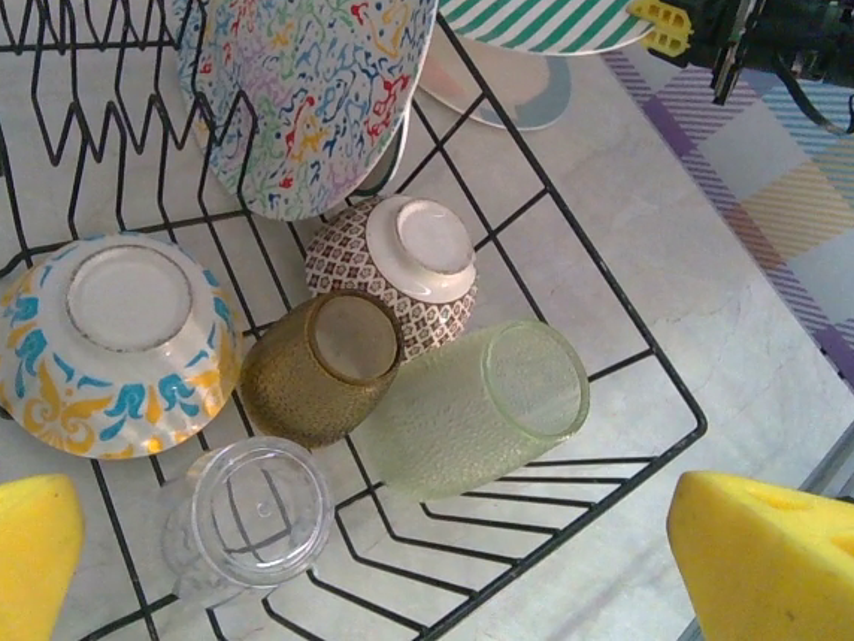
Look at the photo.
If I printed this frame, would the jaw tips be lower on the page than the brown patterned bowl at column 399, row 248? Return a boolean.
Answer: True.
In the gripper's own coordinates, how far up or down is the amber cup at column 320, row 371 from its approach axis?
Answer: The up/down offset of the amber cup at column 320, row 371 from the tool axis, in the gripper frame, is 76 millimetres down.
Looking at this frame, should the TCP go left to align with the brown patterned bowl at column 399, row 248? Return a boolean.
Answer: false
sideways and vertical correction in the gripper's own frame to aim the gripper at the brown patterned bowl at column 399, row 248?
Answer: Move the gripper 17 millimetres right and 55 millimetres down.
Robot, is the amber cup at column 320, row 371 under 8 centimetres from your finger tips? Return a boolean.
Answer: false
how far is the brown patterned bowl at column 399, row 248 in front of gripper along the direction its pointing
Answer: Estimated 240 millimetres.
